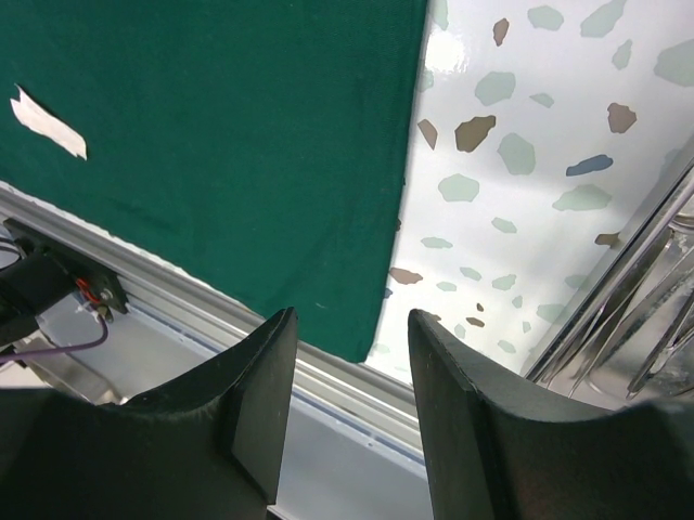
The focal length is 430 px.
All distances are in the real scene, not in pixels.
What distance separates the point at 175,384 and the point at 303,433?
1.398 ft

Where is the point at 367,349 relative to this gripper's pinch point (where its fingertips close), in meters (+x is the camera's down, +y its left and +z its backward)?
(0.041, -0.009, -0.155)

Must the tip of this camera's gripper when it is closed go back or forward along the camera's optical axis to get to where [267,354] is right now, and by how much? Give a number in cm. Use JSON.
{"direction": "back", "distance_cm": 4.8}

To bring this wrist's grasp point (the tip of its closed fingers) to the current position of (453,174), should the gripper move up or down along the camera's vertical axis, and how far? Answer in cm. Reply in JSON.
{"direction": "up", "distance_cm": 5.9}

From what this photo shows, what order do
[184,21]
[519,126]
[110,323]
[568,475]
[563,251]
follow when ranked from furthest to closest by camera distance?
[110,323]
[184,21]
[563,251]
[519,126]
[568,475]

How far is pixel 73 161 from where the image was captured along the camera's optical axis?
1.174 ft

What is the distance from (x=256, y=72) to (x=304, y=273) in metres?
0.129

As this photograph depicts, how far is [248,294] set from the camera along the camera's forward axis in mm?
339

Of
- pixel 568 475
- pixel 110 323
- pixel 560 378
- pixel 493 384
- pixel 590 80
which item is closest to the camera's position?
pixel 568 475

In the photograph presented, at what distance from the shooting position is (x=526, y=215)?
0.187m

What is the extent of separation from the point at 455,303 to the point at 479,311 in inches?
0.54

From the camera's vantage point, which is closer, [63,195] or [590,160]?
[590,160]

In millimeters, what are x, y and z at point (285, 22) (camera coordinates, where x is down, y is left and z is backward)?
(-107, 31, -185)

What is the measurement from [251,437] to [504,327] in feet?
0.590

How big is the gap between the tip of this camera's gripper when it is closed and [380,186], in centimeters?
8.9

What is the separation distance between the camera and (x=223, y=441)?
0.069 metres

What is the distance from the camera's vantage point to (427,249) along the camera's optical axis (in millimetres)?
227

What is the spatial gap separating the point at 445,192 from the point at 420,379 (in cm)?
10.6

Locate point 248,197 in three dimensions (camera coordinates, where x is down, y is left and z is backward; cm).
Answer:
(-4.4, 6.8, -27.1)

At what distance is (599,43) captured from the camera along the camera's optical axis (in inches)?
5.40

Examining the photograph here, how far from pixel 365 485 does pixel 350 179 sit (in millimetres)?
386

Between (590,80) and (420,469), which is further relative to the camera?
(420,469)

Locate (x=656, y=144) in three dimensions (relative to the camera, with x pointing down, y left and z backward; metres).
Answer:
(-0.042, -0.104, -0.146)

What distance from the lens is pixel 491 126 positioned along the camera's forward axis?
0.561 ft

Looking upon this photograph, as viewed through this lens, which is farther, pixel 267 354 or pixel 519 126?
pixel 519 126

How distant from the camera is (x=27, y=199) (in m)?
0.482

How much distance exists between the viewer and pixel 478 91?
0.165 m
